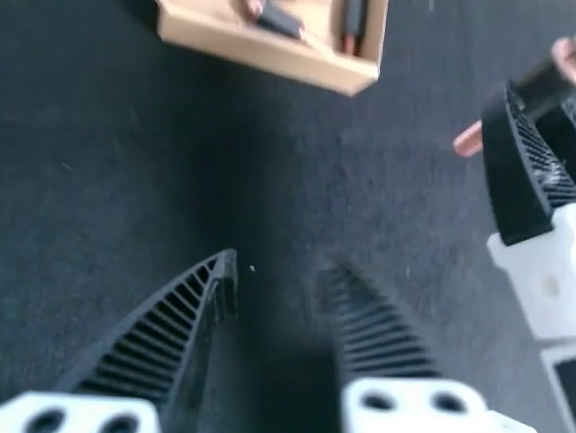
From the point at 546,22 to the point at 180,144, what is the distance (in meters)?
0.36

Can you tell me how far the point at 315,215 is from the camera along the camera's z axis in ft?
1.06

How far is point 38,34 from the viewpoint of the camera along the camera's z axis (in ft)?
0.90

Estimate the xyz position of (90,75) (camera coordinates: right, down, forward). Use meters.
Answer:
(-0.130, -0.092, 0.282)

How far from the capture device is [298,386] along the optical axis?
304 millimetres

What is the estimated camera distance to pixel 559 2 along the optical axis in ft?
1.40

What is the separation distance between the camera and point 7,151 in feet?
0.85

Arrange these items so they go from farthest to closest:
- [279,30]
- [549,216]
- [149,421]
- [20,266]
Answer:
[279,30], [20,266], [549,216], [149,421]

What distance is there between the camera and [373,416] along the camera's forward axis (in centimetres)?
7.3

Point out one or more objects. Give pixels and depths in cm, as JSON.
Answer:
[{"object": "box", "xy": [215, 32], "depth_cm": 28.8}]

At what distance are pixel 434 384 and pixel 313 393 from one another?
0.25 m

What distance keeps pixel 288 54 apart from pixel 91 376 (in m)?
0.27

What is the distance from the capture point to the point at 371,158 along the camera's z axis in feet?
1.12

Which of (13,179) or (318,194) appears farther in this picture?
(318,194)

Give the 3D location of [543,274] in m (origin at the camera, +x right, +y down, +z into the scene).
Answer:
(0.089, 0.020, 0.158)

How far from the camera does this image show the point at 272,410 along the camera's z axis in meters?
0.30

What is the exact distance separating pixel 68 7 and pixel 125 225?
0.15m

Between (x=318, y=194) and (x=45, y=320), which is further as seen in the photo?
(x=318, y=194)
